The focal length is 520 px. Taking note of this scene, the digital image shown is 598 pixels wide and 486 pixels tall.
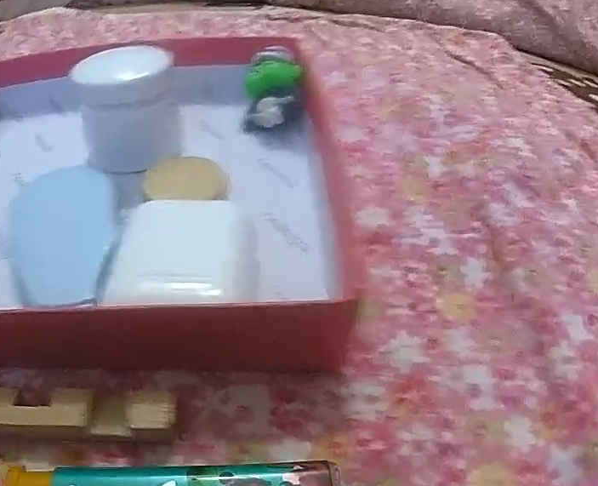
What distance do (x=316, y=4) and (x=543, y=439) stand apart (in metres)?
0.626

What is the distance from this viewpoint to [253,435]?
0.132m

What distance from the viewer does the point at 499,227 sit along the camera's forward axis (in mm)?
186

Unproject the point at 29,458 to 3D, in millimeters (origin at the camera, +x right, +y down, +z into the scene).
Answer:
(-72, 57, 119)

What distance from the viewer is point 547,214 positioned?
201mm

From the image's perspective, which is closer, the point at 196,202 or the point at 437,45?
the point at 196,202

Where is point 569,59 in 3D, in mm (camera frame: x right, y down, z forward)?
(345, -245, 568)

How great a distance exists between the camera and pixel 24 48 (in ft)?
1.302

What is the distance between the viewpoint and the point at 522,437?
0.138 meters

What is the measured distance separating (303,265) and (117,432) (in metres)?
0.083

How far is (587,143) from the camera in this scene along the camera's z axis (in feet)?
0.961

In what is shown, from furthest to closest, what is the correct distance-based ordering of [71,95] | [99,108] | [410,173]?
1. [71,95]
2. [410,173]
3. [99,108]

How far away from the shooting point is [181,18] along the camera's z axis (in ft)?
1.553

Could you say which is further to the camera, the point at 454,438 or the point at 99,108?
the point at 99,108

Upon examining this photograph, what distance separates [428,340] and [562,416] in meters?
0.049

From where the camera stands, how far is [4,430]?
116 millimetres

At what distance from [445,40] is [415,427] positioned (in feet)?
1.418
